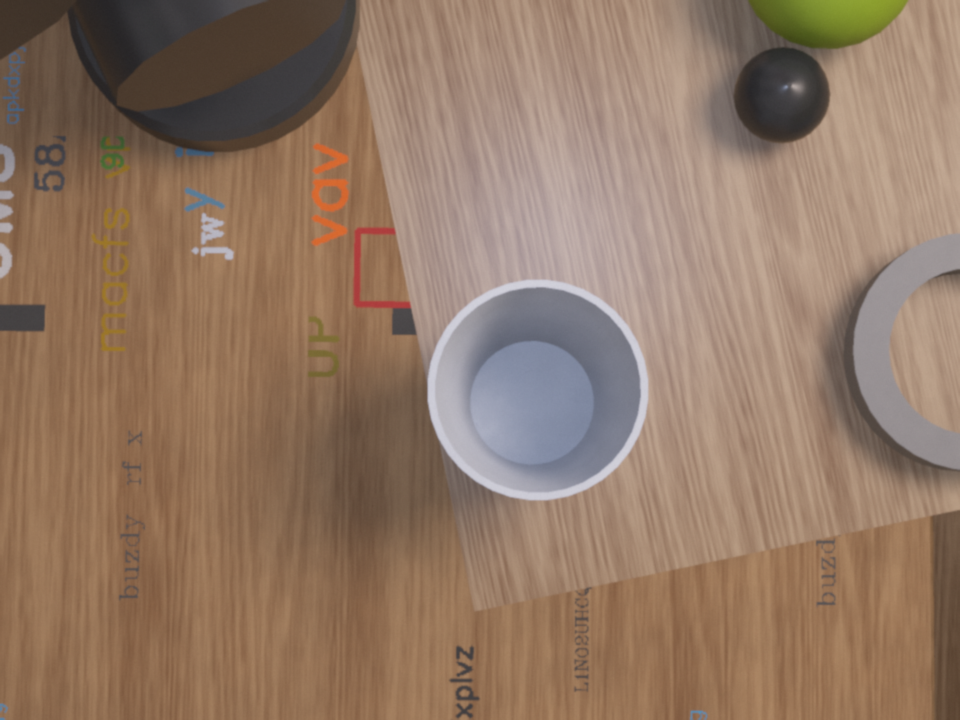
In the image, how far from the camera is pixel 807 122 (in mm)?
861

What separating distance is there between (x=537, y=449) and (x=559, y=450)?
10 mm

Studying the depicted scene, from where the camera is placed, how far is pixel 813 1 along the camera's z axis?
2.736 ft

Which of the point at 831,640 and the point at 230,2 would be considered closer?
the point at 230,2

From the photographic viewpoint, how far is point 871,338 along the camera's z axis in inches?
34.01

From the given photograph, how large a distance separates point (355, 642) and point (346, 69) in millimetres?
267

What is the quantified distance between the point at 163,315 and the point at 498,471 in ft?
0.606

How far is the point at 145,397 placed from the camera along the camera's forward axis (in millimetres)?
888

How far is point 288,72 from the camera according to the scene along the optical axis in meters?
0.863

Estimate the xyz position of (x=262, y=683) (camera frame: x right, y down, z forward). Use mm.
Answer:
(-100, 149, 878)

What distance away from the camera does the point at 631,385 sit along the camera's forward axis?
0.797 m

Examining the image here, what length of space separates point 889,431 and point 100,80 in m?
0.392

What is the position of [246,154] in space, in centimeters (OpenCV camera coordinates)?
(-11.0, -9.7, 89.6)

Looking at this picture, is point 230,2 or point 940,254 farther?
point 940,254

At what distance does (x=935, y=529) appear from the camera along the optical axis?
1.761 metres

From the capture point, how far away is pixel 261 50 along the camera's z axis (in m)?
0.781
